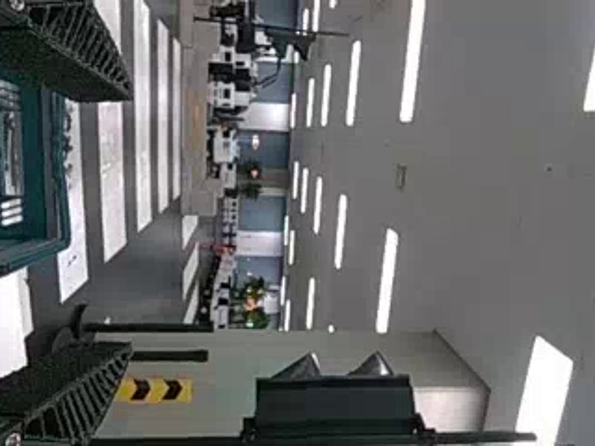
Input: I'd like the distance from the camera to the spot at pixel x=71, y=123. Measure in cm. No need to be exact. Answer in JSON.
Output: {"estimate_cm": 241}
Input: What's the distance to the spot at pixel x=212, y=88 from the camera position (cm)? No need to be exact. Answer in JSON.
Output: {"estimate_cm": 872}
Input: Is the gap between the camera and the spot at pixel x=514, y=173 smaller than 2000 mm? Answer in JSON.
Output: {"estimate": false}
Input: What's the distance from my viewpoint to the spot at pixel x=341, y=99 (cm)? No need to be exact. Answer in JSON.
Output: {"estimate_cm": 731}
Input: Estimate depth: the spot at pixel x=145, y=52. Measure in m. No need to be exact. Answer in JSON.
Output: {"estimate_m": 3.99}
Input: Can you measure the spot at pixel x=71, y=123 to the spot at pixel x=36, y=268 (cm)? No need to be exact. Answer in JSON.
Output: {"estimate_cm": 92}
